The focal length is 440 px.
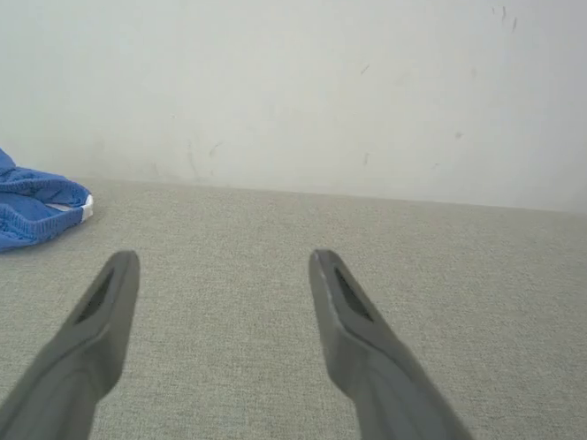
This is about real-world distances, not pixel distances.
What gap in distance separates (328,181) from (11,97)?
1.611ft

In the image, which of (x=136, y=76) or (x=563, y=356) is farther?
(x=136, y=76)

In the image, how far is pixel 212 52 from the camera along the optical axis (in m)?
0.574

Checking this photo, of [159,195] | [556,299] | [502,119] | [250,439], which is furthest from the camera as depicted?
[502,119]

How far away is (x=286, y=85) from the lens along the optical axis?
605 mm

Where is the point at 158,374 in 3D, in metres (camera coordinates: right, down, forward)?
(-0.084, 0.096, 0.268)

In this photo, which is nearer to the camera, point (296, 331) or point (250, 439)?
point (250, 439)

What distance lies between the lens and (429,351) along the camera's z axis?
307mm

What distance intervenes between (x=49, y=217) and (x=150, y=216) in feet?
0.325

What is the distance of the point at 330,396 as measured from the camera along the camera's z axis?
26.9cm

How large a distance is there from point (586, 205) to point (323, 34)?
0.504 meters

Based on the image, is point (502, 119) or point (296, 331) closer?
point (296, 331)

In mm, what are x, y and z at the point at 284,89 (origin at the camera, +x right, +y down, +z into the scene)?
(-14, -183, 608)

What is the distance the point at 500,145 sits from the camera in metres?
0.674

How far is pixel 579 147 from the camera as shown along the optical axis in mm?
683

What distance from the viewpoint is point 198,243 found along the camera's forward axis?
1.277ft

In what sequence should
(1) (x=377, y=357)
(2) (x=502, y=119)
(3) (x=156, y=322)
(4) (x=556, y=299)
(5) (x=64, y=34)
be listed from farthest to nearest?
(2) (x=502, y=119)
(5) (x=64, y=34)
(4) (x=556, y=299)
(3) (x=156, y=322)
(1) (x=377, y=357)

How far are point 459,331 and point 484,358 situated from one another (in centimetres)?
2.4

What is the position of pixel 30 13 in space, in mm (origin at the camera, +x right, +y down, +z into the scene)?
(-349, -275, 528)

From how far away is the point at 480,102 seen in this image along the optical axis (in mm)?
637

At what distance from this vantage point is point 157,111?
613mm

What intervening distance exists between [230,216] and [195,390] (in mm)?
207

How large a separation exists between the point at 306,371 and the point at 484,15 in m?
0.518
